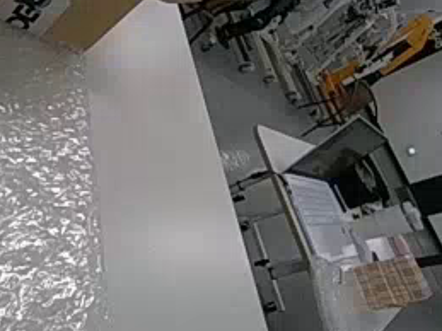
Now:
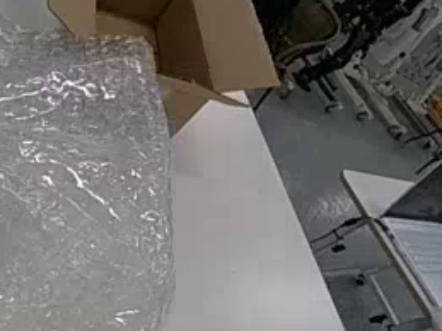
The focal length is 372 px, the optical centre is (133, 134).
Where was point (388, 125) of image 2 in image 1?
[287, 90]
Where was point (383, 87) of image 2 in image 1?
[289, 55]
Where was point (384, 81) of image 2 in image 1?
[291, 49]
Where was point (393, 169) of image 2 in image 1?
[285, 131]
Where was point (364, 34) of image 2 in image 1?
[286, 1]
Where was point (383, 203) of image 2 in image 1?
[287, 160]
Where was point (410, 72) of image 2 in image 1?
[313, 45]
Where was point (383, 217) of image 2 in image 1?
[284, 173]
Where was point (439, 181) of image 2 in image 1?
[335, 145]
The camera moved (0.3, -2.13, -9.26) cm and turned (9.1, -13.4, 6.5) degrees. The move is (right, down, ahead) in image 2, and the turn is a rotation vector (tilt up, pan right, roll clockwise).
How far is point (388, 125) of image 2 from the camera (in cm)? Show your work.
In image 1: (287, 90)
Lens distortion: small
Without the rotation = (287, 90) rotated by (-9.1, 13.4, -6.5) degrees = (396, 123)
Shift in x = 396 - 388 = 8 px, too small to triangulate
Depth by eye: about 391.3 cm
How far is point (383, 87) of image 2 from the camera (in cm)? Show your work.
In image 1: (289, 55)
Lens distortion: small
Without the rotation = (289, 55) rotated by (-9.1, 13.4, -6.5) degrees = (390, 85)
Shift in x = 390 - 383 = 7 px, too small to triangulate
Depth by eye: about 425.5 cm
